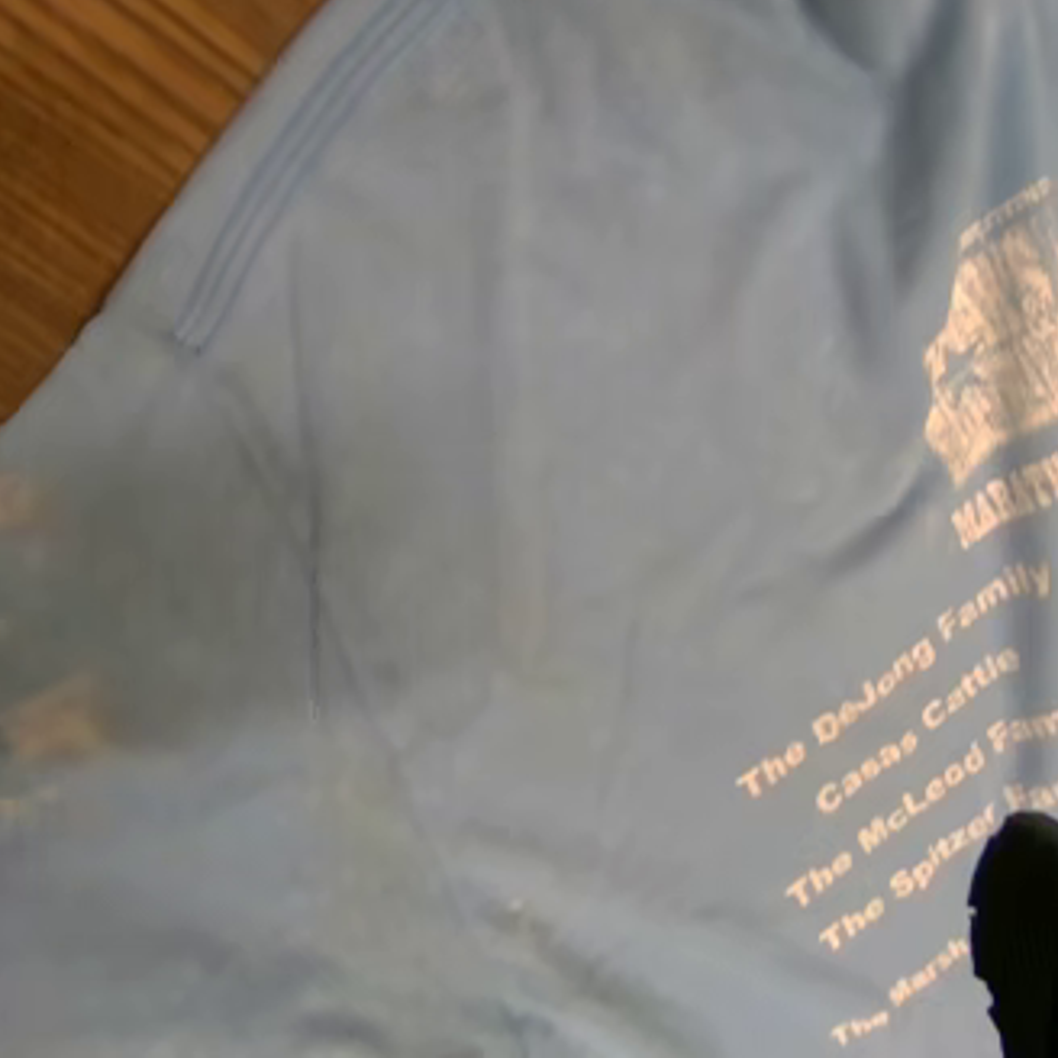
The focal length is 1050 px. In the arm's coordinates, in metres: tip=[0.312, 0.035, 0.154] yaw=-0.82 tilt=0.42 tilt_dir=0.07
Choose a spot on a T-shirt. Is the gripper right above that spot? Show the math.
T-shirt: pixel (753, 449)
Going straight down, the gripper lands at: (299, 535)
Offset right in the image ~ 0.116 m
Offset up in the image ~ 0.019 m
Image right, in the arm's axes = (cos(yaw), sin(yaw)) = (cos(-0.82), sin(-0.82)) = (0.682, -0.731)
Image up, in the arm's axes = (-sin(yaw), cos(yaw)) = (0.731, 0.682)
Move = offset right * image right + offset up * image up = 0.116 * (0.682, -0.731) + 0.019 * (0.731, 0.682) = (0.093, -0.072) m
Target = tip + move = (0.312, 0.035) + (0.093, -0.072) = (0.405, -0.037) m
Distance to move = sqrt(0.093**2 + (-0.072)**2) = 0.118 m
Lined up (within 0.02 m)? 0.118 >= 0.02, so no
